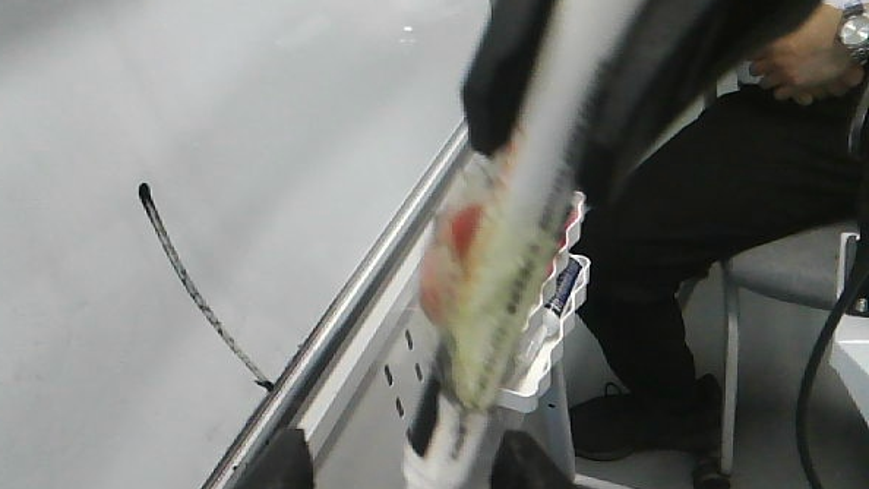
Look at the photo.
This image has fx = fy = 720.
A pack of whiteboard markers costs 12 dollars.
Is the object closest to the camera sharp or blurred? Blurred by motion
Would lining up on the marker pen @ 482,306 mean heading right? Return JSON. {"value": true}
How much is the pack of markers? 12 dollars
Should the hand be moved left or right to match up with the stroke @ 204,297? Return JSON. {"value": "left"}
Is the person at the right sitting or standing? The person is sitting.
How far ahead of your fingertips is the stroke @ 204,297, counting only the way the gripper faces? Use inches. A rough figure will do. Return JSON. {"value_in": 9}
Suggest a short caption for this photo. A gripper holds a marker near a whiteboard with a dark line drawn on it.
